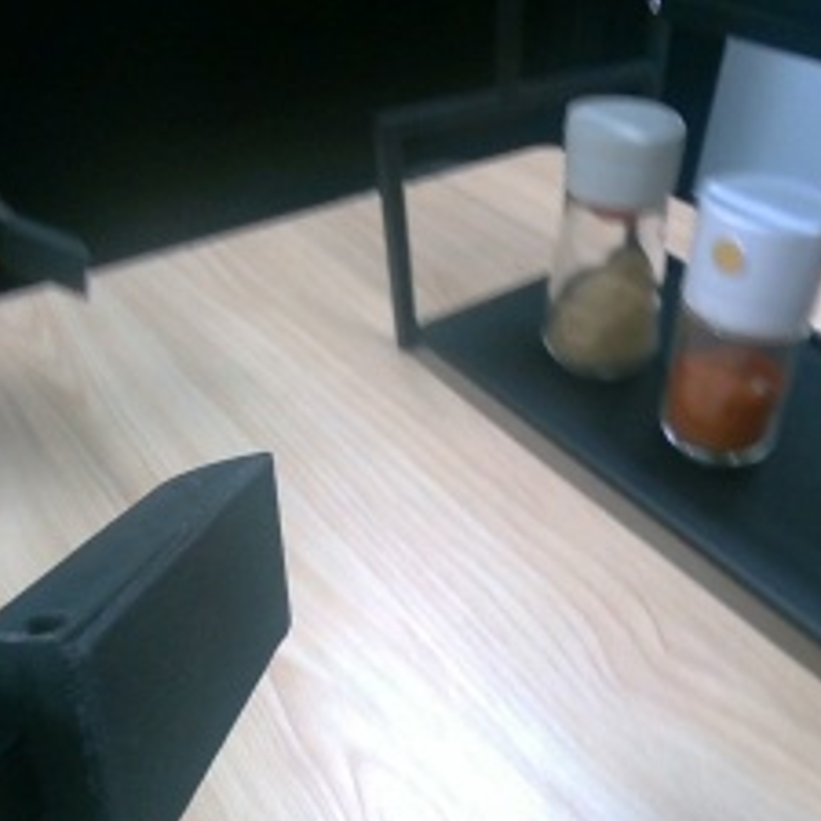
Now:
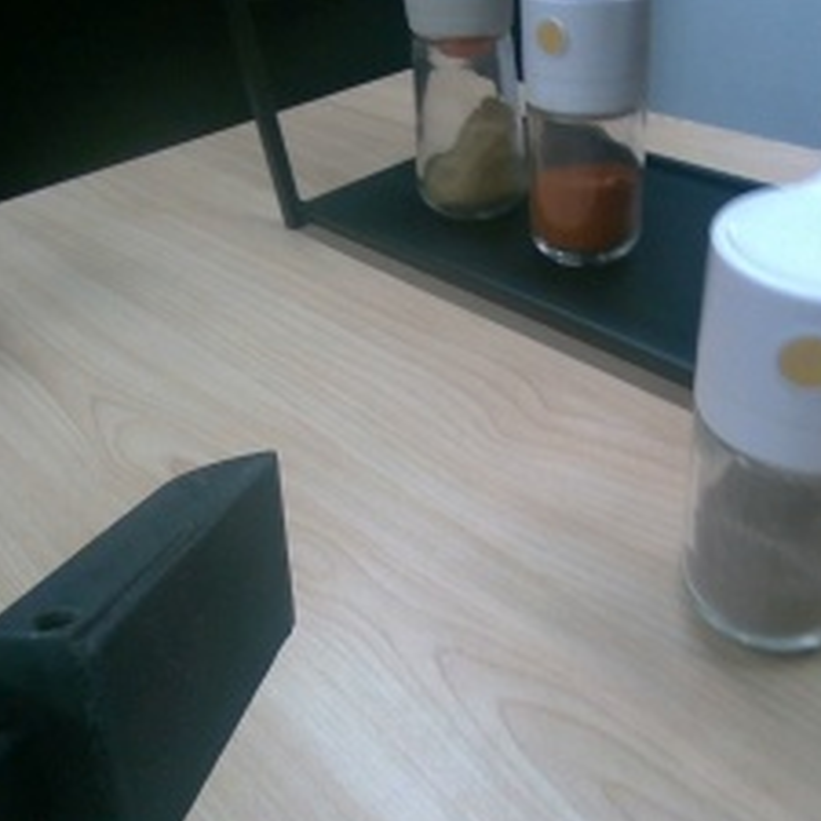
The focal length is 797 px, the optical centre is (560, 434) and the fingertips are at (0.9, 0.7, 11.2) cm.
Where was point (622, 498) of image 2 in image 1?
[748, 796]
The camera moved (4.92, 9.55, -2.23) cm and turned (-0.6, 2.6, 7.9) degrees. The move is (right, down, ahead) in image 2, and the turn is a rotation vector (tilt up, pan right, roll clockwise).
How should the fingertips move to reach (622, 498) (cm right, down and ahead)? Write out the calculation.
In image 1: (748, 796)
Lens distortion: small
With the camera's turn undone = (748, 796) rotated by (0.6, -2.6, -7.9) degrees = (756, 756)
Parallax in y = 756 - 498 = 258 px
Pixels from centre = 756 - 434 = 322 px
Depth = (focal length × move down - pixels from centre × move ahead) / parallax = (797 × 9.55 - 322 × (-2.23)) / 258 = (7611.35 - (-718.06)) / 258 = 8329.41 / 258 = 32.3 cm
Right of the camera = (x - centre x) × depth / focal length = (622 - 560) × 32.3 / 797 = 2.5 cm
Down from the camera = (y - centre y) × depth / focal length = (498 - 434) × 32.3 / 797 = 2.6 cm
Offset = (right, down, depth) - fingertips = (2.5, 2.6, 32.3) - (0.9, 0.7, 11.2) = (1.6, 1.9, 21.1) cm
If I closed now, would that point be between the fingertips? no
